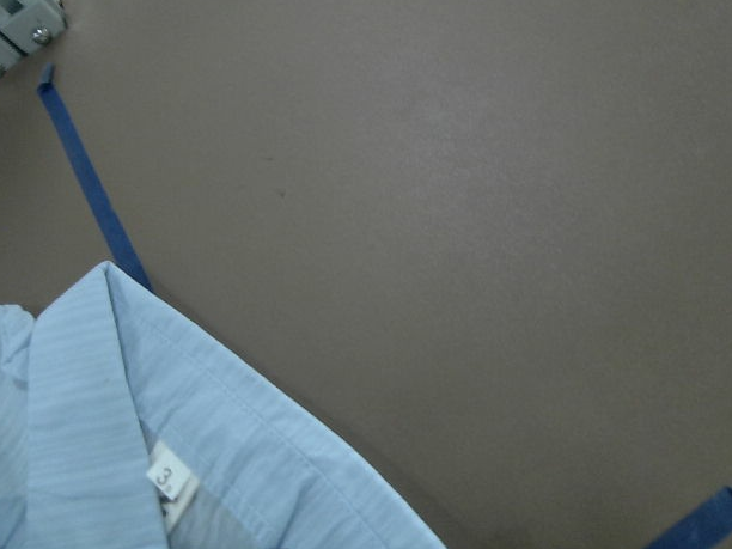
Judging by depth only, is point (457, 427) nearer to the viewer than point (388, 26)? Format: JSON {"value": true}
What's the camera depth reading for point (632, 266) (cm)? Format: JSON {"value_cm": 18.9}
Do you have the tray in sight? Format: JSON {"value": false}
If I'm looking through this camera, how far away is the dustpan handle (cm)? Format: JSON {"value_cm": null}
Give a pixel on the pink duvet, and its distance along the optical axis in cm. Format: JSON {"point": null, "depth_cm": null}
